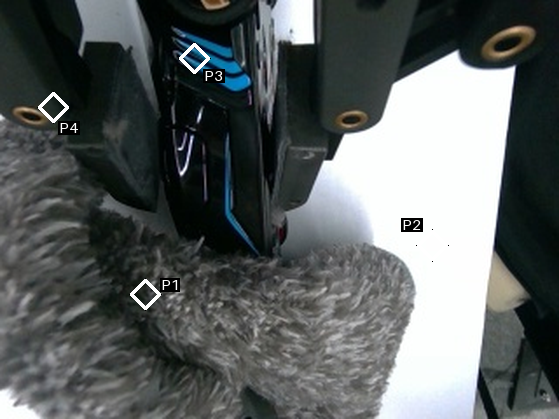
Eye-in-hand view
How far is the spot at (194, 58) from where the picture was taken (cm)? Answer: 7.4 cm.
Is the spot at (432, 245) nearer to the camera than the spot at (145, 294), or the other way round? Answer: The spot at (145, 294).
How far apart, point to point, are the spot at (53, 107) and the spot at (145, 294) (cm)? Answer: 3.7 cm.
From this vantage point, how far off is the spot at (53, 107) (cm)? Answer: 6.2 cm.
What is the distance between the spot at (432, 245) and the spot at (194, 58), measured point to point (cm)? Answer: 14.4 cm.
